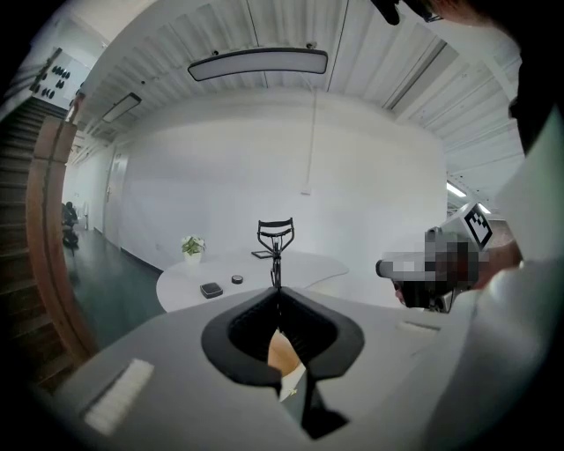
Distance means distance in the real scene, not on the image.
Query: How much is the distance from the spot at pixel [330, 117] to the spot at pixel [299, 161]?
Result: approx 674 millimetres
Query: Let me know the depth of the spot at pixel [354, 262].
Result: Around 1235 millimetres.
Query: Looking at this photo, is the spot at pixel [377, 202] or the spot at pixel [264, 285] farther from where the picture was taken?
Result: The spot at pixel [377, 202] is the farther one.
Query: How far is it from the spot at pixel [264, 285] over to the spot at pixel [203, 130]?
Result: Around 1831 millimetres, point to point.
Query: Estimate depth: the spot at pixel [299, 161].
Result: I'd say 1243 millimetres.
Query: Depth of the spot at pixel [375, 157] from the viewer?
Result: I'd say 1179 millimetres.
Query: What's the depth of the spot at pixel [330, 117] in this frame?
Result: It's roughly 1198 millimetres from the lens.
